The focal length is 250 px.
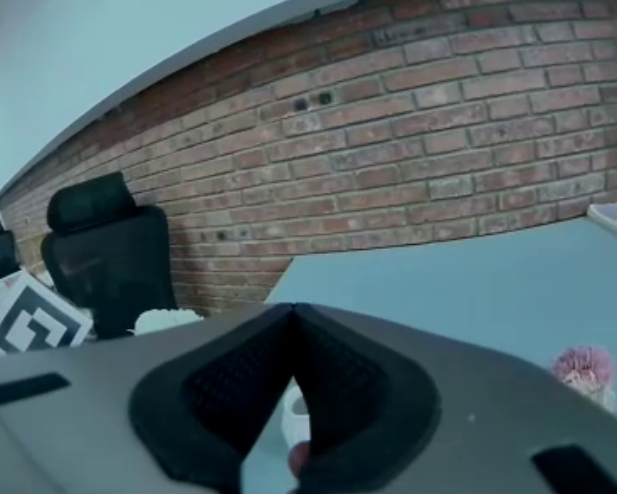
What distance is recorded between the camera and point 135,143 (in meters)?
0.844

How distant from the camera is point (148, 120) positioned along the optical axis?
77.6 centimetres

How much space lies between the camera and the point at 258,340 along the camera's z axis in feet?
0.315

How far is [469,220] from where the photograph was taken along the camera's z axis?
627mm

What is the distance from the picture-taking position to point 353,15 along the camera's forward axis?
46.8 cm

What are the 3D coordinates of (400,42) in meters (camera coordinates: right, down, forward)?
(0.240, -0.488, 0.475)

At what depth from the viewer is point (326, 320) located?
10.7 centimetres

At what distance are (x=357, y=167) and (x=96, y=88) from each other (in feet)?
3.197

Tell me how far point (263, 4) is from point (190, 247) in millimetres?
872

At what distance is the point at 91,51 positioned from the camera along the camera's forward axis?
1.876ft

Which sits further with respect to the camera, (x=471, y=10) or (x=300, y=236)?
(x=300, y=236)

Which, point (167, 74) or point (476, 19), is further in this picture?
point (167, 74)

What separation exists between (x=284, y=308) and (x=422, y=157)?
61.7 cm

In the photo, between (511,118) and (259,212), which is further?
(259,212)

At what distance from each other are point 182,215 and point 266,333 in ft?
3.106

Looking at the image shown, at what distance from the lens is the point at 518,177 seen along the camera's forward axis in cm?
54.0

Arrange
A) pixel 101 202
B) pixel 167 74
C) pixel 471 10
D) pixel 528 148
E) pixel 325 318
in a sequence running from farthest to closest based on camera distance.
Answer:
pixel 101 202
pixel 167 74
pixel 528 148
pixel 471 10
pixel 325 318

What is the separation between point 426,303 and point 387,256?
0.728 feet

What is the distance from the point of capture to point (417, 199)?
2.110 feet

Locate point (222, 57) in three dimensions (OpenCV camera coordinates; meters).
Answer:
(-0.264, -0.561, 0.602)

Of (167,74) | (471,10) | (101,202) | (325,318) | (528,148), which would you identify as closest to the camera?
(325,318)

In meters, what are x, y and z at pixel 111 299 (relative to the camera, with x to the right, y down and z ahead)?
(-0.705, 0.228, 0.805)

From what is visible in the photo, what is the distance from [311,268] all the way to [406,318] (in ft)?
1.052
